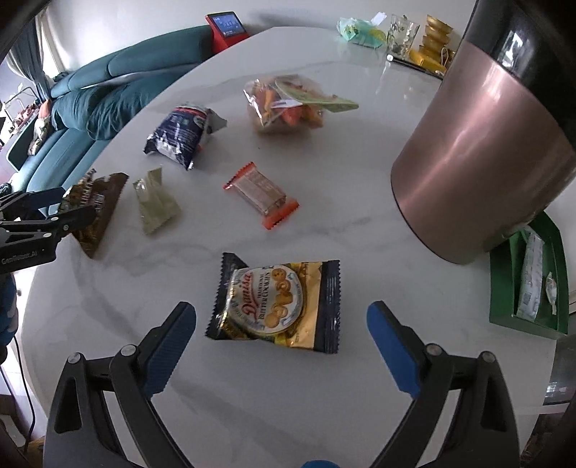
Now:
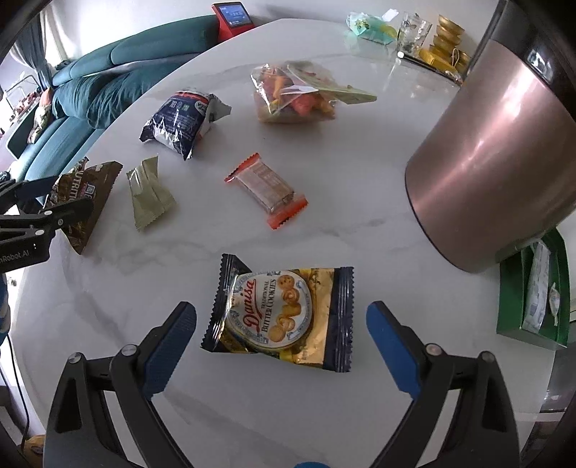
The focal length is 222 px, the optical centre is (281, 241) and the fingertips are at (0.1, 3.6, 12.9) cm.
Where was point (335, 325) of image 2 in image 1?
[324, 311]
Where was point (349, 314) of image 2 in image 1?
[336, 302]
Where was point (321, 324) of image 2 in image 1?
[311, 310]
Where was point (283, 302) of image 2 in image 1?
[277, 291]
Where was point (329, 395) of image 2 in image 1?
[322, 378]
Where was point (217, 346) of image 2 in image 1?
[220, 334]
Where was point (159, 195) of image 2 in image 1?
[164, 202]
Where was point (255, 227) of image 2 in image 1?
[252, 229]
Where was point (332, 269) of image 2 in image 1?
[320, 262]
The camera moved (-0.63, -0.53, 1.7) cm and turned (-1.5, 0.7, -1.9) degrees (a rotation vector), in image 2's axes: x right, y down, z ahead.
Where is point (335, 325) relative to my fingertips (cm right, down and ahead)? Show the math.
In image 1: (324, 311)
Lens distortion: too large to triangulate
Depth ≈ 11.0 cm
Right of the camera ≈ 2.9 cm
Down from the camera ≈ 4.5 cm
From the fingertips = (right, down, depth) - fingertips = (2.9, 4.5, 11.0) - (0.1, 3.6, 12.9) = (2.8, 0.9, -1.9) cm
Between the fingers? maybe
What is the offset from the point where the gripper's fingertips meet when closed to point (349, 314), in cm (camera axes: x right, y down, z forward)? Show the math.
In image 1: (336, 302)
Lens distortion: too large to triangulate
Depth ≈ 11.2 cm
Right of the camera ≈ 3.7 cm
Down from the camera ≈ 4.0 cm
From the fingertips = (right, down, depth) - fingertips = (3.7, 4.0, 11.2) - (0.1, 3.6, 12.9) = (3.6, 0.4, -1.7) cm
Between the fingers? maybe
